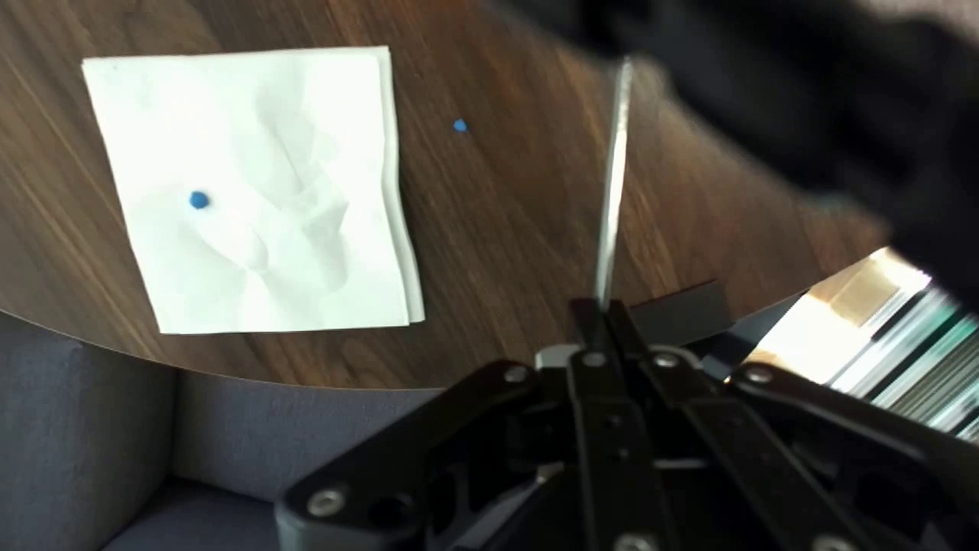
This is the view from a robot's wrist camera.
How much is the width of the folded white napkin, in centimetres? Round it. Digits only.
12
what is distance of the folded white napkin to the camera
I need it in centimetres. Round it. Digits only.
24
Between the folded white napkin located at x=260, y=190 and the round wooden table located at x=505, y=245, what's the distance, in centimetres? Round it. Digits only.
11
